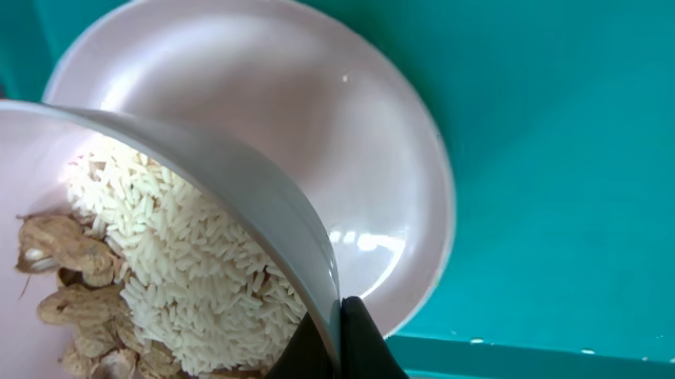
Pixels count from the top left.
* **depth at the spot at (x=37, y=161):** 4 in.
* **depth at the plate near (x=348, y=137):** 6 in.
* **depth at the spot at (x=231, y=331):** 4 in.
